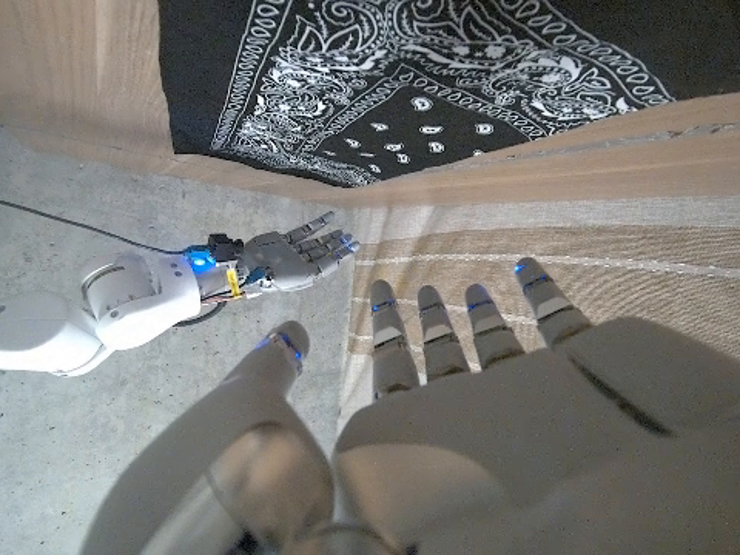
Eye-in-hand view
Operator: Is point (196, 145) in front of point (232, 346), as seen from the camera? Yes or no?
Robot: yes
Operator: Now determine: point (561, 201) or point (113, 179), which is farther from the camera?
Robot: I'd go with point (113, 179).
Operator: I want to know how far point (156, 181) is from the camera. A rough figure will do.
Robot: Looks like 0.80 metres.
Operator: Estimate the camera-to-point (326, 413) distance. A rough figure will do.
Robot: It's roughly 1.14 metres from the lens.
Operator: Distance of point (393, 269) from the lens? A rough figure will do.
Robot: Somewhere near 0.95 metres.
